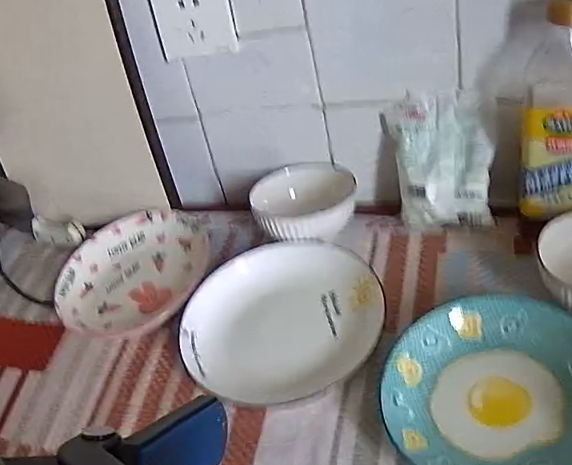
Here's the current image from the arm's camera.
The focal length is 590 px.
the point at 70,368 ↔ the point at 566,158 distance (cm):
56.4
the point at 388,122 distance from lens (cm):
63.7
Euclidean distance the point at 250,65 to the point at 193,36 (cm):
7.3
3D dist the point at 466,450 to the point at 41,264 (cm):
60.0
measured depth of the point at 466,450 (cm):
44.0
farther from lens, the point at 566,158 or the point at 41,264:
point at 41,264
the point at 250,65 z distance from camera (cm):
63.8
